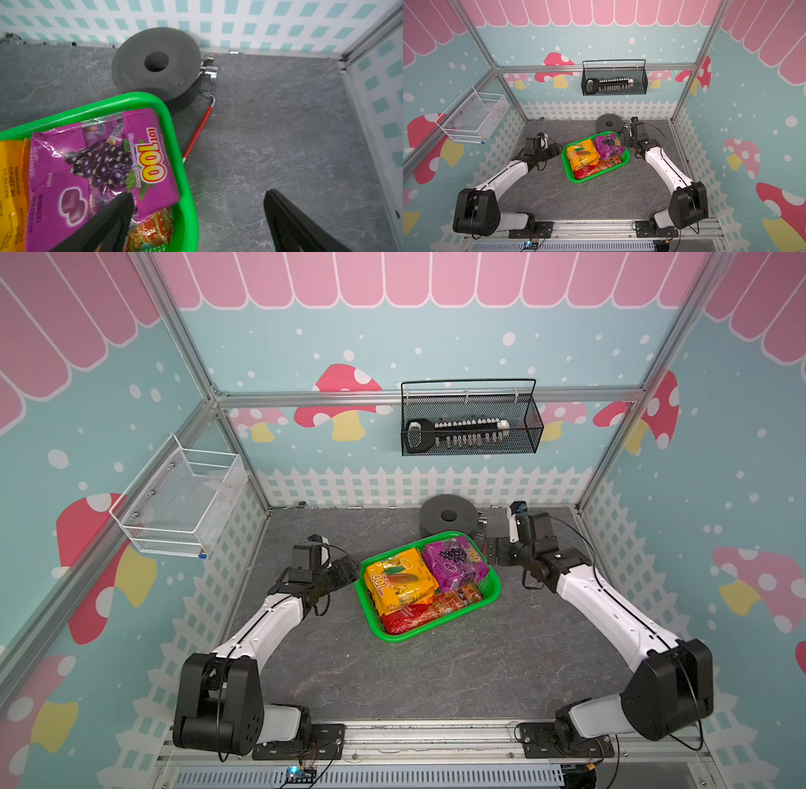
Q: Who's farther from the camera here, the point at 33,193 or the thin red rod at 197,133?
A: thin red rod at 197,133
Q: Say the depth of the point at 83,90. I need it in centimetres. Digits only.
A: 37.8
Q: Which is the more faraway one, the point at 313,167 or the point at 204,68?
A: point at 204,68
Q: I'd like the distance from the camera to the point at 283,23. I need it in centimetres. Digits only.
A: 35.6
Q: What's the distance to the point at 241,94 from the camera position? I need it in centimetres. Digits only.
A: 35.5
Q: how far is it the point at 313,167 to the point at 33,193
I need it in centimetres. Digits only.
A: 43.9
